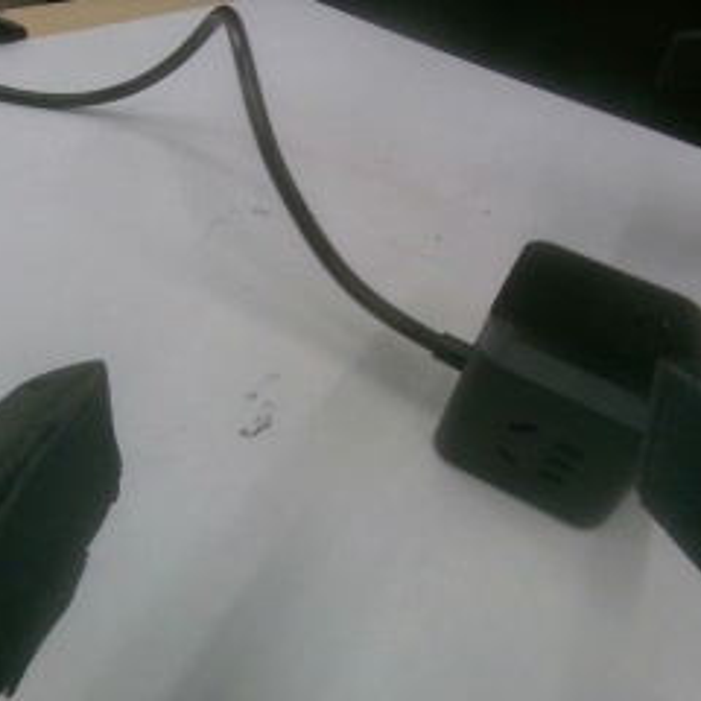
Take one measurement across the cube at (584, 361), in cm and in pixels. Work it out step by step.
Physical size ≈ 7.7 cm
Endpoints: (518, 495), (627, 276)
Size in the image = √((627 - 518)² + (495 - 276)²) = 245 px
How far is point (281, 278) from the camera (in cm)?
26.5
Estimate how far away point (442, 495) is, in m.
0.20
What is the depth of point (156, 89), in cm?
37.7
